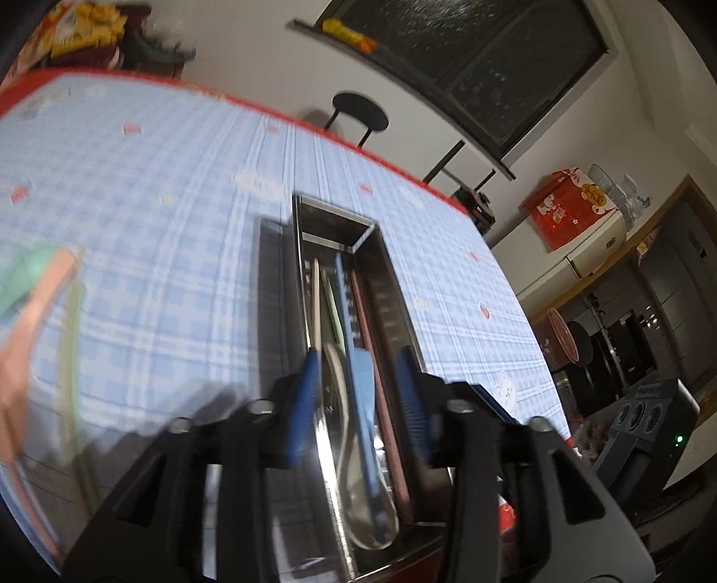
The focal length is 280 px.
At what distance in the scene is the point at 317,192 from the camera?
33.1cm

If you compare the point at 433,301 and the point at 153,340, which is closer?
the point at 153,340

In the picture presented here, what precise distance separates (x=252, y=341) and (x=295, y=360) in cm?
3.3

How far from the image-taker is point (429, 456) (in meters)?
0.065

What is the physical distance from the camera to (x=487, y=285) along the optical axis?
483mm

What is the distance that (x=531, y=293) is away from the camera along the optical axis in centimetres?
154.8

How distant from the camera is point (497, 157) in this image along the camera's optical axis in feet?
4.779

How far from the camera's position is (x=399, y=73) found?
958 mm

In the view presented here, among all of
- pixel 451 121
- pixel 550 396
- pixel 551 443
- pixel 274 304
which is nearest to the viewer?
pixel 551 443

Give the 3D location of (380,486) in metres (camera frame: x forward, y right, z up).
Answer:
(0.129, 0.013, -0.115)

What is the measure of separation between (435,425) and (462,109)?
1.682m

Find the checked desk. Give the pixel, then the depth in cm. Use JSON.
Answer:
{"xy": [179, 188], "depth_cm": 20.5}

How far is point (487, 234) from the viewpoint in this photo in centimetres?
195.9

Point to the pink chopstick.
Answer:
(381, 390)

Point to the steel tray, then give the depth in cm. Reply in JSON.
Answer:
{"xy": [394, 286], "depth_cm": 23.3}

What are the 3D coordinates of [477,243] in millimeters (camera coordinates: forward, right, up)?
(602, 281, 105)

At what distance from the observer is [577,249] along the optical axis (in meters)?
1.298

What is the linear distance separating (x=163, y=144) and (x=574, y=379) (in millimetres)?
3958

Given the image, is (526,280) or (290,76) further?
(526,280)

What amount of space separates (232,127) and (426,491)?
0.463 metres
